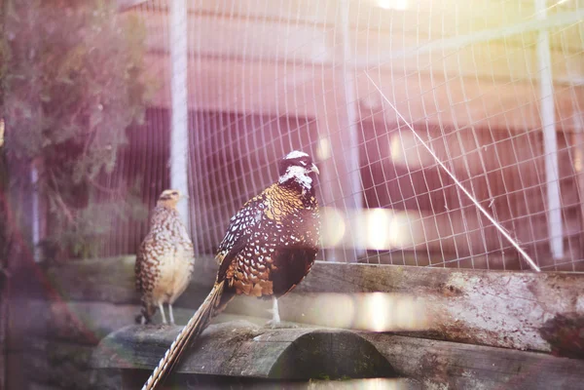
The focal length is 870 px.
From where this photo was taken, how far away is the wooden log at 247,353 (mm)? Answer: 1939mm or so.
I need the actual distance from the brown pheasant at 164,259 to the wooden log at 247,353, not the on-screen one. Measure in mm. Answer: It comes to 493mm.
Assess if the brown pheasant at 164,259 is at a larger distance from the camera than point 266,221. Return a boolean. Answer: True
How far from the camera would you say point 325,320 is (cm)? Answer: That's 192.7cm.
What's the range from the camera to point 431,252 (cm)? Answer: 179.8cm or so.
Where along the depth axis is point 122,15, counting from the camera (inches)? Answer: That's 104.4in.
